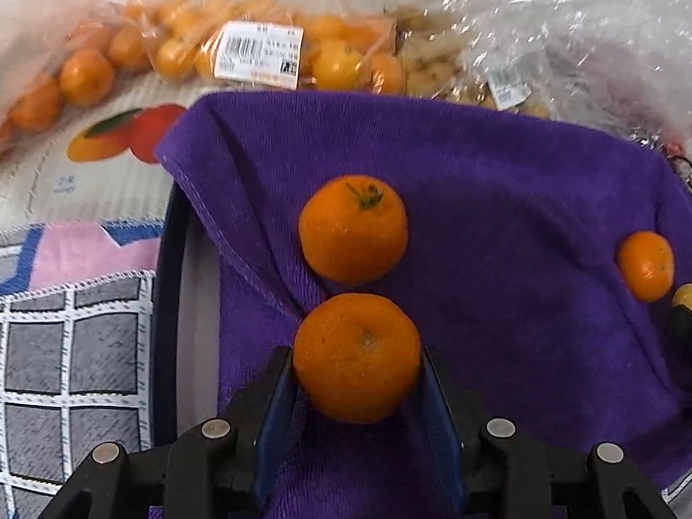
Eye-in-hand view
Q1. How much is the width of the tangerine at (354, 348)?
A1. 3.6 cm

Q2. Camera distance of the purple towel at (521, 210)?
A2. 19.3 cm

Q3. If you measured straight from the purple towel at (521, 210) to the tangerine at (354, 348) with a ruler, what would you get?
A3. 14.0 cm

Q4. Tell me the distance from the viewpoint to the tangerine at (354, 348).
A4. 10.0 cm

